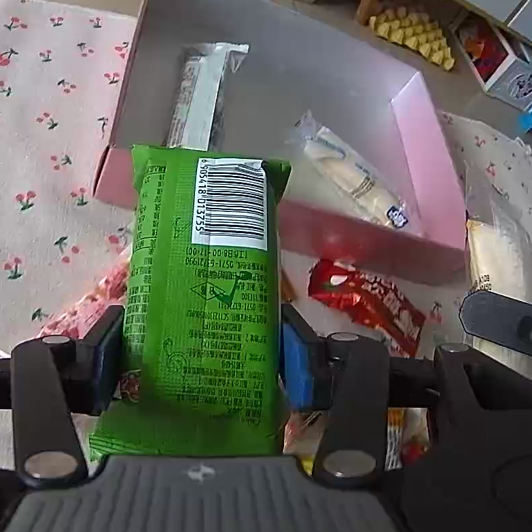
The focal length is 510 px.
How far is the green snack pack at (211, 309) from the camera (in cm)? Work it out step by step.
True span ≈ 4.0 cm
Edge pixels: (126, 299), (279, 317)
Span in the image = √((279 - 126)² + (317 - 299)²) = 154 px
Depth = focal length × true span / span in the image = 510 × 4.0 / 154 = 13.2 cm
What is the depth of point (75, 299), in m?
0.24
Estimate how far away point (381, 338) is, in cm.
28.4
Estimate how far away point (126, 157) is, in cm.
24.2
